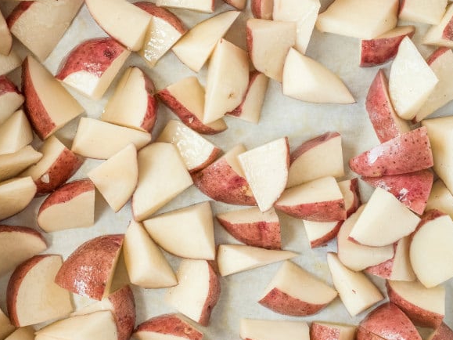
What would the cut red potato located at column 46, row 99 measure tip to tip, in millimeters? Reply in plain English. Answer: 44 mm, roughly.
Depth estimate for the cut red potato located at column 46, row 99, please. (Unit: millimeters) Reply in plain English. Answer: Roughly 713 mm.
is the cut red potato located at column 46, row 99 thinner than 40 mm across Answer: yep
